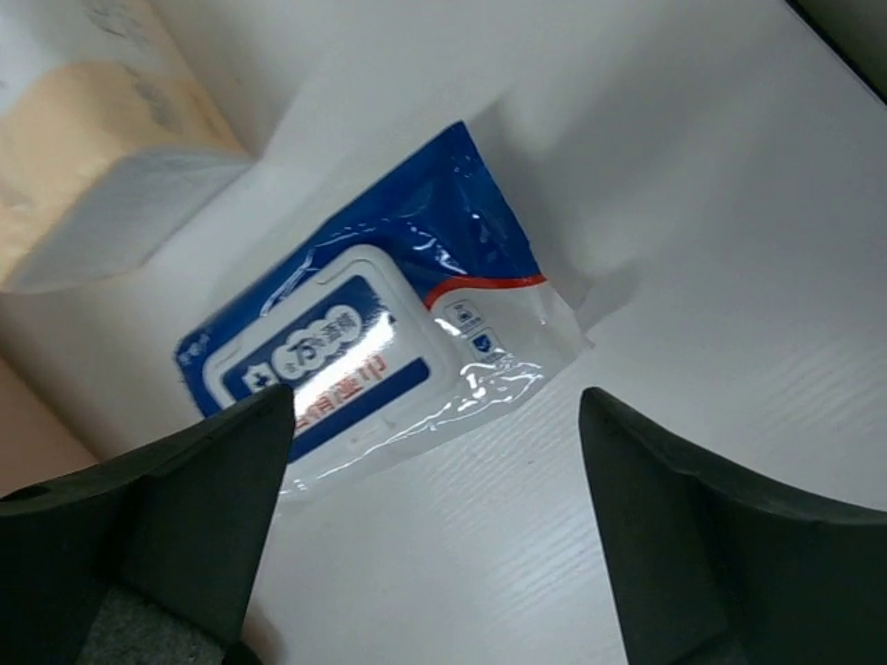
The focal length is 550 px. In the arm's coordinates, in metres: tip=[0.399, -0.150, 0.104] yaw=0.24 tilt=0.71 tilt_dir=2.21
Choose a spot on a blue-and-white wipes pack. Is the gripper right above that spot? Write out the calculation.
Blue-and-white wipes pack: at (413, 322)
Going straight down, the gripper lands at: (480, 356)
Error right in the picture ≈ -0.022 m
Error up in the picture ≈ 0.012 m
Picture right, in the arm's axes = (cos(yaw), sin(yaw)) = (cos(0.24), sin(0.24)) = (0.971, 0.238)
Picture up, in the arm's axes = (-sin(yaw), cos(yaw)) = (-0.238, 0.971)
Move = error right × picture right + error up × picture up = -0.022 × (0.971, 0.238) + 0.012 × (-0.238, 0.971) = (-0.024, 0.006) m
New position = tip + move = (0.399, -0.150) + (-0.024, 0.006) = (0.375, -0.144) m
Distance to move = √((-0.024)² + 0.006²) = 0.025 m
Lined up (within 0.02 m)? 0.025 ≥ 0.02, so no
